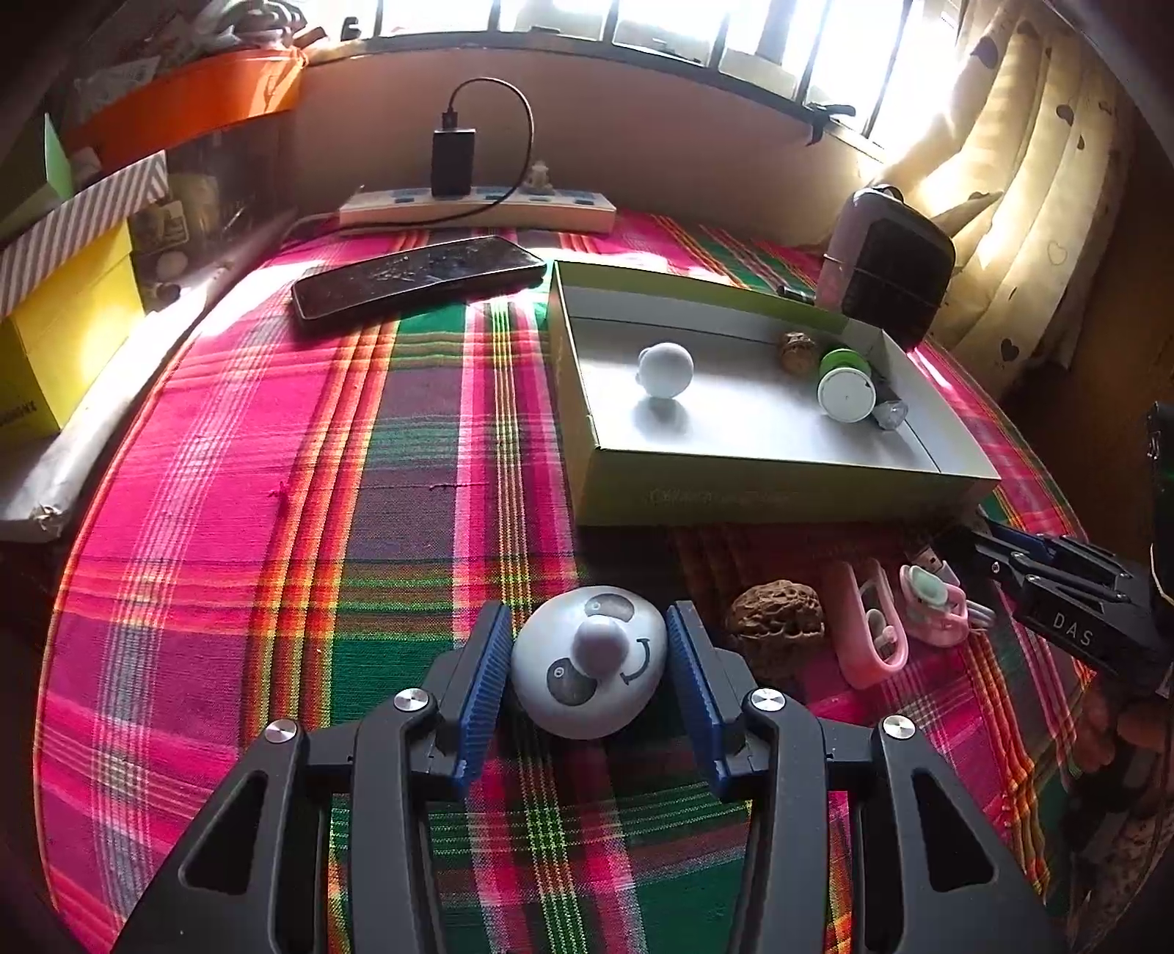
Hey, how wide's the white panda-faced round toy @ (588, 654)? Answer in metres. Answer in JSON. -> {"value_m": 0.039}
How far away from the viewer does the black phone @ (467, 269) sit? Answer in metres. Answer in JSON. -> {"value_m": 0.250}
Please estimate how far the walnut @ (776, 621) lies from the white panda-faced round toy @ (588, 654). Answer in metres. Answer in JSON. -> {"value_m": 0.054}
